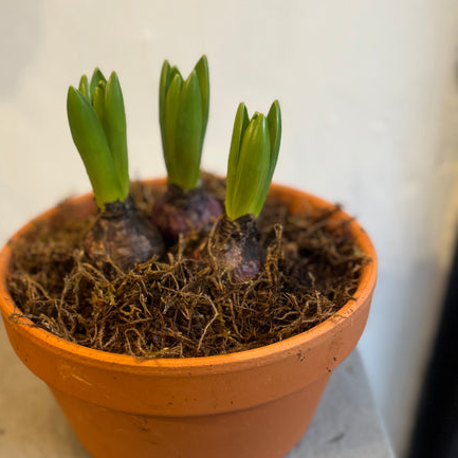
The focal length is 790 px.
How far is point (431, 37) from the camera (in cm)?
59.3
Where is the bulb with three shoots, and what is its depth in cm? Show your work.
Location: (109, 173)
Endpoints: (96, 68), (128, 267)
Span in the image = √((128 - 96)² + (267 - 68)²) = 202 px
Actual span ≈ 11.4 cm
Distance = focal length · actual span / span in the image = 790 · 11.4 / 202 = 44.6 cm
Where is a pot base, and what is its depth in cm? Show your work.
Location: (193, 439)
Endpoints: (83, 443), (305, 431)
Span in the image = √((305 - 83)² + (443 - 431)²) = 222 px
Actual span ≈ 12.6 cm
Distance = focal length · actual span / span in the image = 790 · 12.6 / 222 = 44.8 cm
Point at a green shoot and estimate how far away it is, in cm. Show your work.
Location: (101, 134)
Endpoints: (94, 70), (112, 202)
Span in the image = √((112 - 94)² + (202 - 70)²) = 133 px
Actual span ≈ 7.3 cm
Distance = focal length · actual span / span in the image = 790 · 7.3 / 133 = 43.4 cm
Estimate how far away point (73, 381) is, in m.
0.413
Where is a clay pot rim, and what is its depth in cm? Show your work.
Location: (193, 363)
Endpoints: (12, 325), (373, 287)
Span in the image = √((373 - 12)² + (325 - 287)²) = 363 px
Actual span ≈ 18.6 cm
Distance = focal length · actual span / span in the image = 790 · 18.6 / 363 = 40.5 cm
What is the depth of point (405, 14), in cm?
58.4
